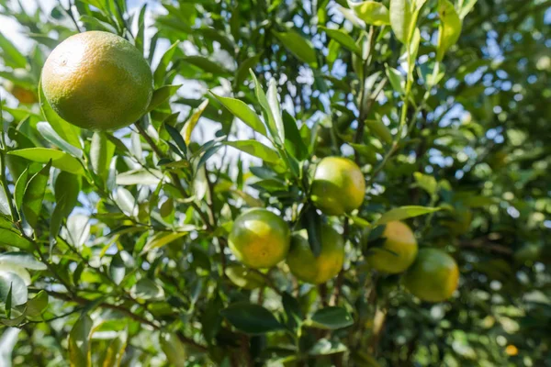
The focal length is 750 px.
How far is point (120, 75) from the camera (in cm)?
46.6
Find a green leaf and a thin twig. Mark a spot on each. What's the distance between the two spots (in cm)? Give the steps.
Green leaf: at (51, 156), depth ≈ 50.6 cm
Thin twig: at (127, 313), depth ≈ 58.6 cm
Gap across the image ≈ 12.5 cm
Depth gap = 58.6 − 50.6 = 8.0 cm
Total distance = √(gap across the image² + depth gap²) = √(12.5² + 8.0²) = 14.8 cm
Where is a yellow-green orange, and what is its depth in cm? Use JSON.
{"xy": [97, 81], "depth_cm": 46.2}
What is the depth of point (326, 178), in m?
0.548
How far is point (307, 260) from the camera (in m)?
0.567
